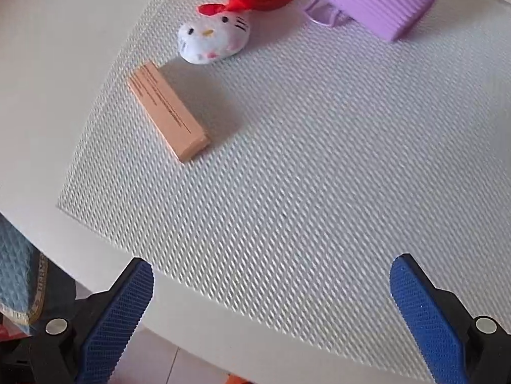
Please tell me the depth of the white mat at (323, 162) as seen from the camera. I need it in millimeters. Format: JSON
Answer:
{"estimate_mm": 193}
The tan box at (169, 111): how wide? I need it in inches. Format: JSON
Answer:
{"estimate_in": 1.0}
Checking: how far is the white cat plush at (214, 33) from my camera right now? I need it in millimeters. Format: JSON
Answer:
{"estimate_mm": 194}
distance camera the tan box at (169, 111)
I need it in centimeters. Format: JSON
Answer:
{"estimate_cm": 20.2}
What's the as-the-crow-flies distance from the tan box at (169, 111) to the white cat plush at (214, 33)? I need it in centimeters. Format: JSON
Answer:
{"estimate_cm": 6.1}
